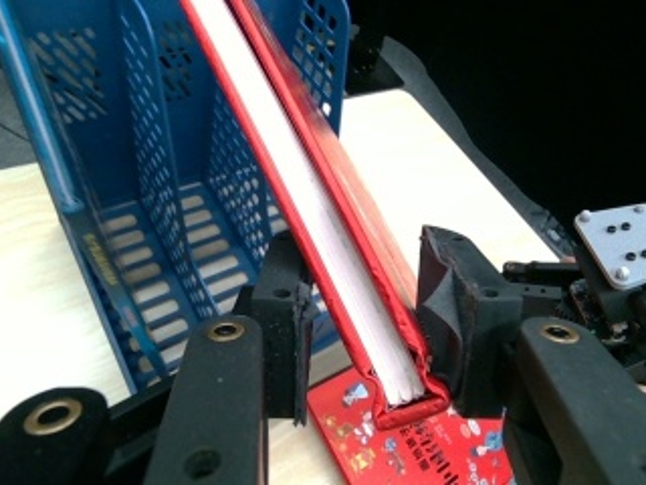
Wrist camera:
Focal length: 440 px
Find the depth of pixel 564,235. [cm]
140.3 centimetres
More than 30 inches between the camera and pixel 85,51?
No
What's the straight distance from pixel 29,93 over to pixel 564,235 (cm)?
151.9 centimetres
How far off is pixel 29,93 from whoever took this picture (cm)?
18.7 centimetres
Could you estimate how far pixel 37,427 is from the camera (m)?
0.055 metres
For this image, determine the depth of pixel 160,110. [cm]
32.3 centimetres
